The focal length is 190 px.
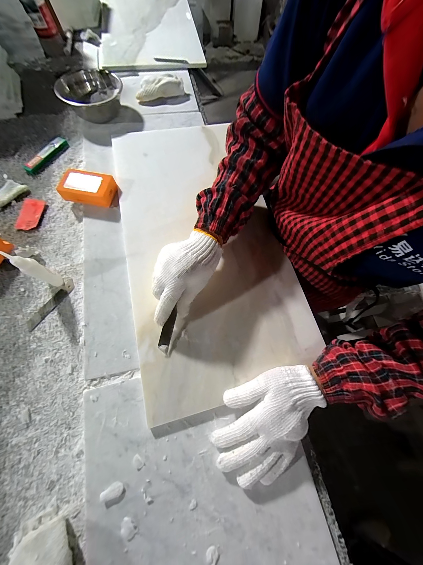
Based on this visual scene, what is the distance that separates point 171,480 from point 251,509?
11.4 centimetres

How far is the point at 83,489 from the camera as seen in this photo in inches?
9.94

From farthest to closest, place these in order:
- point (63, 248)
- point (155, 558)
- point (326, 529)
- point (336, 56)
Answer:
point (63, 248) → point (326, 529) → point (155, 558) → point (336, 56)

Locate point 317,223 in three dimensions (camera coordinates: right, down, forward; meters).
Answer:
(0.131, -0.073, 0.232)

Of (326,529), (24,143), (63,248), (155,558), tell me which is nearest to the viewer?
(155,558)

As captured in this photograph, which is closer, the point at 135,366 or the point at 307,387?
the point at 307,387

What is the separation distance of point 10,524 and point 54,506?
0.174 ft

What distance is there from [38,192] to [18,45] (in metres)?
0.589

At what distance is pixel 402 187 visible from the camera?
16.0cm

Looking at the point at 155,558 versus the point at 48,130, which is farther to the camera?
the point at 48,130

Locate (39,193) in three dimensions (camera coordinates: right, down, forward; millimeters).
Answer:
(-378, -195, 412)

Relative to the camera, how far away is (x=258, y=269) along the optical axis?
358 mm

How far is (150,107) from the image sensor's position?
50.8cm

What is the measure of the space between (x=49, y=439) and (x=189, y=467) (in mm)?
205

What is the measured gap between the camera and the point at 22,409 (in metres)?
0.280

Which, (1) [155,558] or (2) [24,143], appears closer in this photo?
(1) [155,558]

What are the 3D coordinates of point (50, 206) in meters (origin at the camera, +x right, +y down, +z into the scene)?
(-0.345, -0.162, 0.402)

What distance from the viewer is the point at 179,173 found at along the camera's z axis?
1.423 ft

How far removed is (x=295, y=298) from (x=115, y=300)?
1.062ft

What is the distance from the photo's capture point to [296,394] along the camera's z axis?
0.253 metres

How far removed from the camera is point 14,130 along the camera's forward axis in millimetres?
474

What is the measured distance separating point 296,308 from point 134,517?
0.370 metres

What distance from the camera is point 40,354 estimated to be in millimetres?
304
